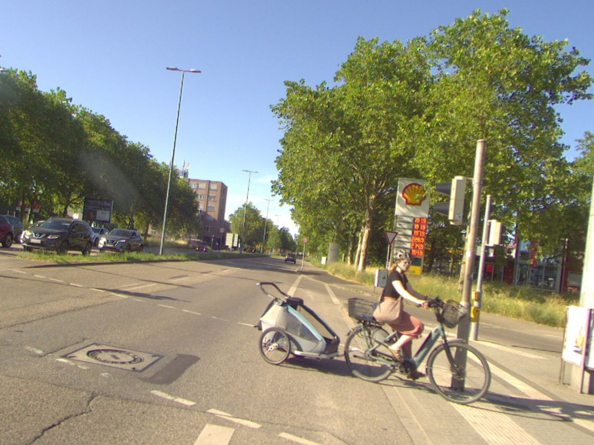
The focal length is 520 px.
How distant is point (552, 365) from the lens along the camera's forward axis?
11111mm

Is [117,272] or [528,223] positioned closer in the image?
[117,272]

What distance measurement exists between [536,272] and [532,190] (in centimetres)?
3898

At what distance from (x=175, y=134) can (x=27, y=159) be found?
2365 centimetres

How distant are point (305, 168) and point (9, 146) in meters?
26.2

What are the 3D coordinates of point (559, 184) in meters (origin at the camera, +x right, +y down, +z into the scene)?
(11.47, -1.58, 25.07)

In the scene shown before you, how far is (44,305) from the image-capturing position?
8.65 meters

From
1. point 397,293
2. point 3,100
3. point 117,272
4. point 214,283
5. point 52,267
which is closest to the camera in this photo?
point 397,293

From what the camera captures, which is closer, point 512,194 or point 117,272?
point 117,272

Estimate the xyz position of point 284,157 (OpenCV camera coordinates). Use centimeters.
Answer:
(-120, -502, 4236)

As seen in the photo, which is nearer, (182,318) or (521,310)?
(182,318)

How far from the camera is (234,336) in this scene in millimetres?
8707

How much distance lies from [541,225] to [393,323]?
2067 centimetres

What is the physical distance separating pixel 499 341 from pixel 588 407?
269 inches

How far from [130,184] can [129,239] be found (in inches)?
1705

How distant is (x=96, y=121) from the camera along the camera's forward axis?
69.4 meters

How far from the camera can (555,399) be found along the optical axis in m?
7.74

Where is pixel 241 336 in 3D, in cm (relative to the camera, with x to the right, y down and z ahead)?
(-97, 187, 882)

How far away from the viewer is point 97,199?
6442 cm

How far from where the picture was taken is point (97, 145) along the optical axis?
219 feet

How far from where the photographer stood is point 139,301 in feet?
37.0

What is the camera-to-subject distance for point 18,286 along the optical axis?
10.3 m

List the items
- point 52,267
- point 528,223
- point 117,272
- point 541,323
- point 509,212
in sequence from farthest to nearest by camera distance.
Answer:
1. point 509,212
2. point 528,223
3. point 541,323
4. point 117,272
5. point 52,267
